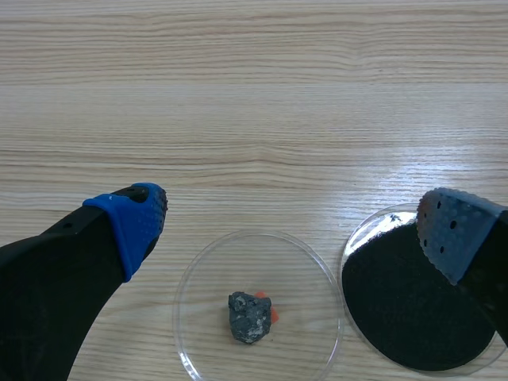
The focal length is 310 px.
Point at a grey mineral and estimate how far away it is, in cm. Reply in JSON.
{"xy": [250, 317], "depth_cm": 15.8}
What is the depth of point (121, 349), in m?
0.177
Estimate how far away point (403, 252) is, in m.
0.184
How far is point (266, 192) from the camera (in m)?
0.209
